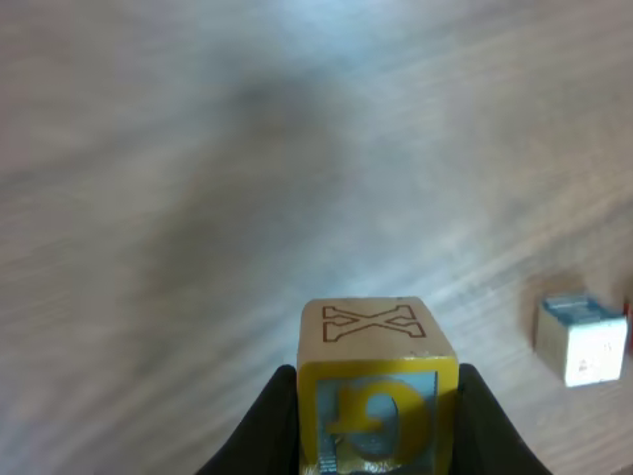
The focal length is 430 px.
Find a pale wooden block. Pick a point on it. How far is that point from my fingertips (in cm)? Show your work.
Where the fingertips would meet: pixel (365, 390), depth ≈ 9.5 cm
Pale wooden block: pixel (580, 334), depth ≈ 19.2 cm
Forward = object depth - fingertip depth = 19.2 - 9.5 = 9.7 cm
Right of the fingertips ≈ 9.6 cm
Down from the fingertips ≈ 1.0 cm
Straight-line distance = √(forward² + right² + down²) = √(9.7² + 9.6² + 1.0²) = 13.7 cm
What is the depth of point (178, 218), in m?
0.179
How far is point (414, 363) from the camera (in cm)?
8.1
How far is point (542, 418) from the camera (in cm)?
24.5
